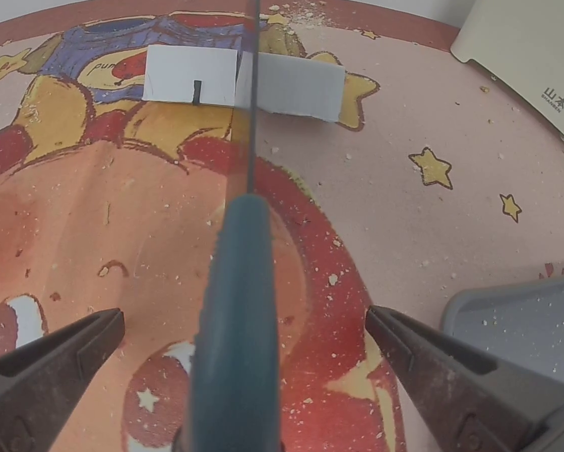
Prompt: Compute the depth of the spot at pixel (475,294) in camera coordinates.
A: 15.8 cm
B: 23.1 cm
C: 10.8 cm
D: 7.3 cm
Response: C

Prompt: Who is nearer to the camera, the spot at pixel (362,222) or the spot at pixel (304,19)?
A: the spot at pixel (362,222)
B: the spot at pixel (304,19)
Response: A

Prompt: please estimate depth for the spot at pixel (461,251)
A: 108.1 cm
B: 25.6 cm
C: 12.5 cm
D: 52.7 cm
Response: C

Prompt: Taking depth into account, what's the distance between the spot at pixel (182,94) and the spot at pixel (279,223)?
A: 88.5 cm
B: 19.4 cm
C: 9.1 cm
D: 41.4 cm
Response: C

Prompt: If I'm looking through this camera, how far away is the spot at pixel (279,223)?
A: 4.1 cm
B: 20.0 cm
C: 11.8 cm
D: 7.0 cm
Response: C

